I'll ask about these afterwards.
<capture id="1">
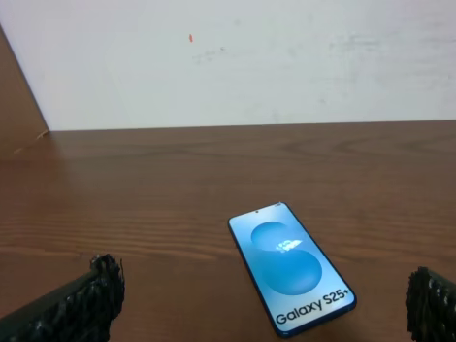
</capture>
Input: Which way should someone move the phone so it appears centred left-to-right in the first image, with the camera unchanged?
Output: Left
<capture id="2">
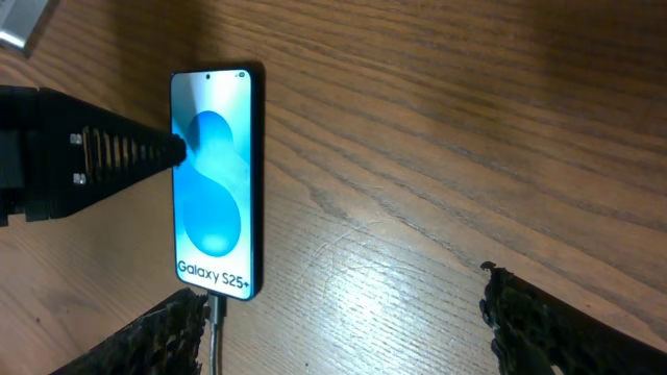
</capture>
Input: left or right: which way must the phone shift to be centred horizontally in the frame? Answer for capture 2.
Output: Right
